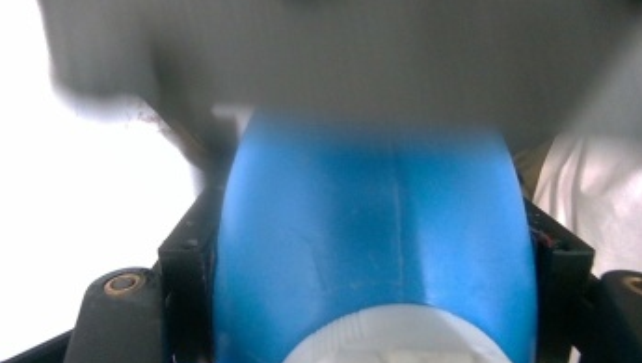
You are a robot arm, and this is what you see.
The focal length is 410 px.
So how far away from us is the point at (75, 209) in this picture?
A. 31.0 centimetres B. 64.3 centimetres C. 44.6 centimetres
A

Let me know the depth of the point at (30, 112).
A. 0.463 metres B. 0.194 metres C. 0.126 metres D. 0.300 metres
D

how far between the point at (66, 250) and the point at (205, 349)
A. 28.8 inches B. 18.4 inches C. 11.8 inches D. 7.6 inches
C

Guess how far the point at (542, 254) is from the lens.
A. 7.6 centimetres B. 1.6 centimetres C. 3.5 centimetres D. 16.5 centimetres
A

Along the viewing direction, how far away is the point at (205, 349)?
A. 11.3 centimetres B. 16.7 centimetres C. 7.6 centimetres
C

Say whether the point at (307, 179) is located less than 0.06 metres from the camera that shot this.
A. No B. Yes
A

